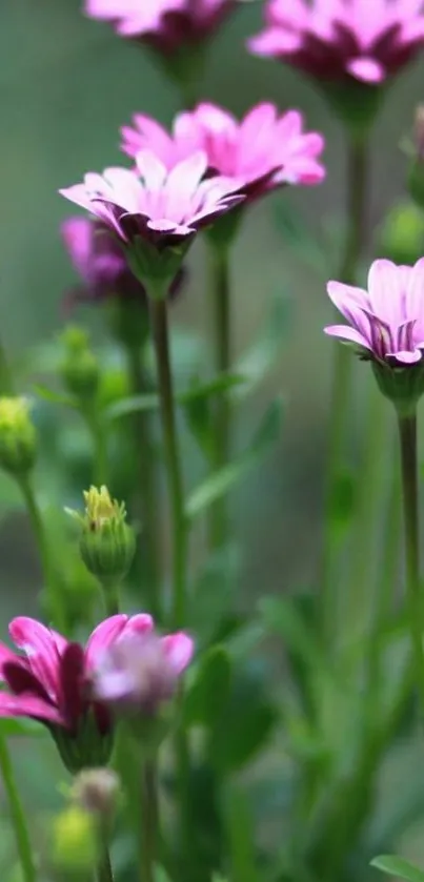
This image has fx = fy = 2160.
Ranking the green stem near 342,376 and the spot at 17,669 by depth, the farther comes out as the green stem near 342,376.
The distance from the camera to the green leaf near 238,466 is 0.540 m.
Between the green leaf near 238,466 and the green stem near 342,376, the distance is 0.062 m.
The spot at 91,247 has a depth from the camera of 0.553 m.
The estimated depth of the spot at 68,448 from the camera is 0.635 m.
